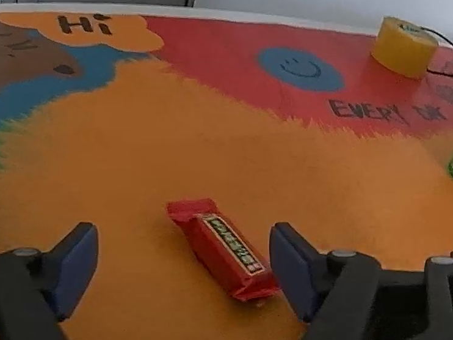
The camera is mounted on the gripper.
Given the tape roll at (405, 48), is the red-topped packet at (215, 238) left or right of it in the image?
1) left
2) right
1
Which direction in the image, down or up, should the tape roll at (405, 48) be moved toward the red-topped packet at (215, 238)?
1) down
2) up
1
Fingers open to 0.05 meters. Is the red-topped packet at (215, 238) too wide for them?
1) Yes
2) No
2
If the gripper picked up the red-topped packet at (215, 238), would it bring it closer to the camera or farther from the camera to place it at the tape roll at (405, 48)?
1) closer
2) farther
2
